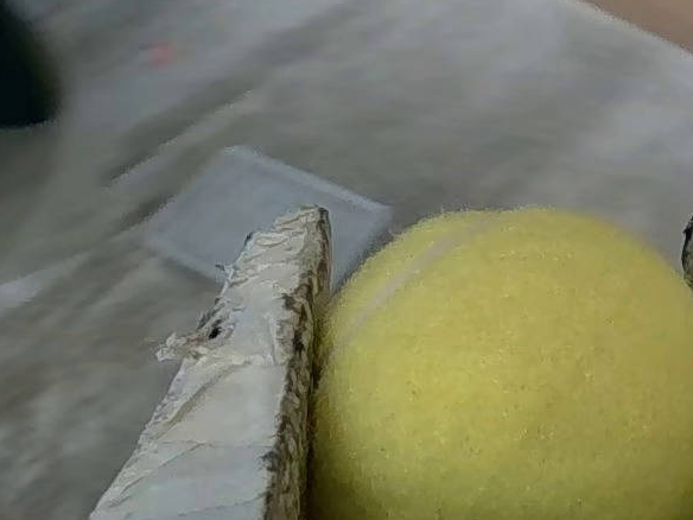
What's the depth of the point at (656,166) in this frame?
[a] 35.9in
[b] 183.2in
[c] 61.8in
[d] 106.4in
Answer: a
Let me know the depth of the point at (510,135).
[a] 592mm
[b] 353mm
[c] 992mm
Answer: c
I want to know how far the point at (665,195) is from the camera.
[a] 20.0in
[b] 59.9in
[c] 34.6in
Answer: c
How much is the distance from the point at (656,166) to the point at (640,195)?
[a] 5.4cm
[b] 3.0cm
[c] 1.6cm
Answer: a
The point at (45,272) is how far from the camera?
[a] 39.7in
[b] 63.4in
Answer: a
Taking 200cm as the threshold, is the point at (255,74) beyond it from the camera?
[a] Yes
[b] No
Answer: b
